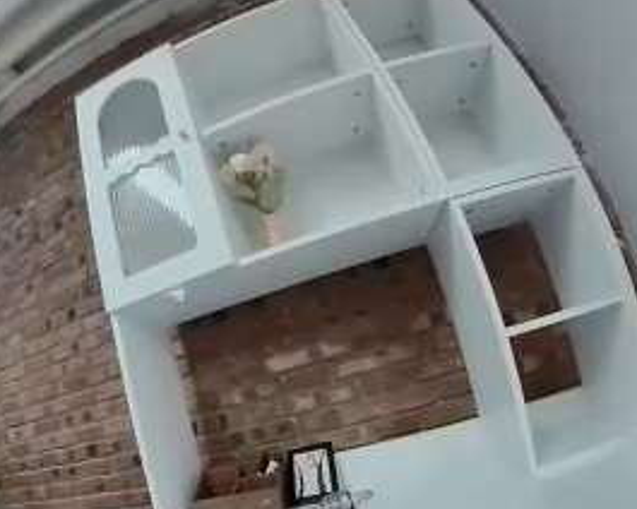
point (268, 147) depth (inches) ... 34
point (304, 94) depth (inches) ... 32
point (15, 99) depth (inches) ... 55
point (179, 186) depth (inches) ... 30
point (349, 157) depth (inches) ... 40
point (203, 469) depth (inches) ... 31
